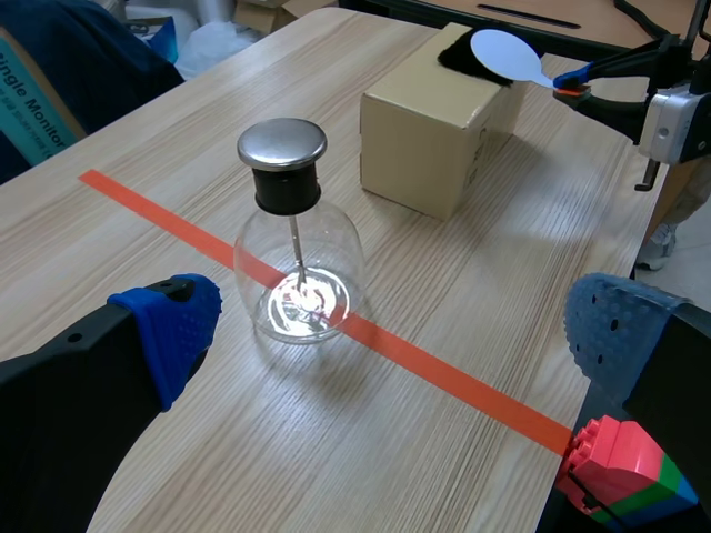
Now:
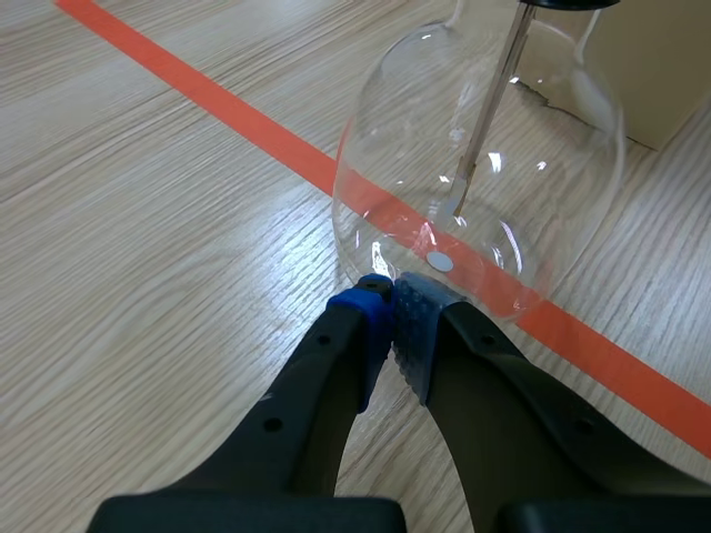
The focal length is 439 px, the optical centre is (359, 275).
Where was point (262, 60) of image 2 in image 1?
[208, 198]
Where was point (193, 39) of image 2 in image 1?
[165, 190]
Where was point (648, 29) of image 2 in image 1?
[413, 162]
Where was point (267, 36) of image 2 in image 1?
[210, 181]
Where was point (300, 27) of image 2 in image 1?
[231, 171]
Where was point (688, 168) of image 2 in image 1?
[462, 230]
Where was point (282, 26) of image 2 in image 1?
[220, 172]
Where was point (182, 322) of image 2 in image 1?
hidden
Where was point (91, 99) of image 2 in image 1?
[108, 239]
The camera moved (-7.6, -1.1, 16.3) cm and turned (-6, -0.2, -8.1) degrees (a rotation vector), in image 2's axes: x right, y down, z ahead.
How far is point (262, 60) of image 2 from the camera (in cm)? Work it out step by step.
Same point in image 1: (208, 198)
Lens distortion: small
Corrected for the turn = (208, 198) rotated by (6, 0.2, 8.1) degrees = (222, 129)
Parallax in y = 129 - 60 = 69 px
Pixels from centre = 129 - 275 = -146 px
Depth = (focal length · move down - pixels from centre · move ahead) / parallax = (439 · (-1.1) - (-146) · 16.3) / 69 = (-482.9 - (-2379.8)) / 69 = 1896.9 / 69 = 27.5 cm
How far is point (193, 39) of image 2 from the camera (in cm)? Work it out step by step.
Same point in image 1: (165, 190)
Lens distortion: small
Corrected for the turn = (165, 190) rotated by (6, 0.2, 8.1) degrees = (179, 114)
Parallax in y = 114 - 39 = 75 px
Pixels from centre = 114 - 275 = -161 px
Depth = (focal length · move down - pixels from centre · move ahead) / parallax = (439 · (-1.1) - (-161) · 16.3) / 75 = (-482.9 - (-2624.3)) / 75 = 2141.4 / 75 = 28.6 cm
